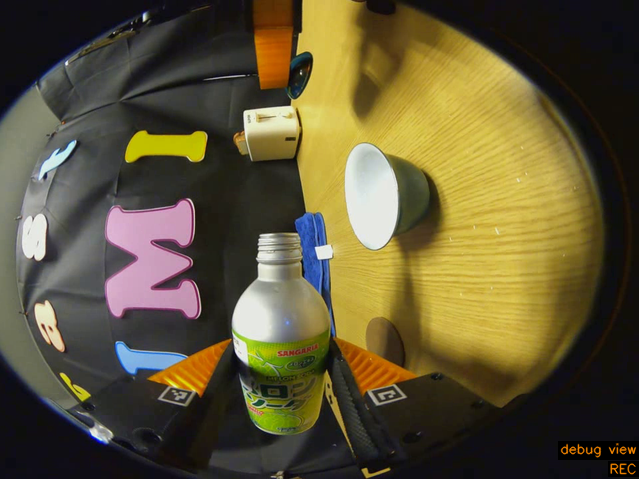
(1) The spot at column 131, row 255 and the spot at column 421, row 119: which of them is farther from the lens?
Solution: the spot at column 131, row 255
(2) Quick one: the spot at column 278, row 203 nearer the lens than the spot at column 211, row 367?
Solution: nope
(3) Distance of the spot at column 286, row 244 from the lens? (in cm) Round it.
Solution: about 11 centimeters
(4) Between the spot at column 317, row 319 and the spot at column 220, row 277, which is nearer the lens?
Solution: the spot at column 317, row 319
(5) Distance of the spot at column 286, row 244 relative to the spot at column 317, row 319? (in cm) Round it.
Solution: about 5 centimeters
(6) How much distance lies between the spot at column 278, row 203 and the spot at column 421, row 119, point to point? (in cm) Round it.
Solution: about 54 centimeters
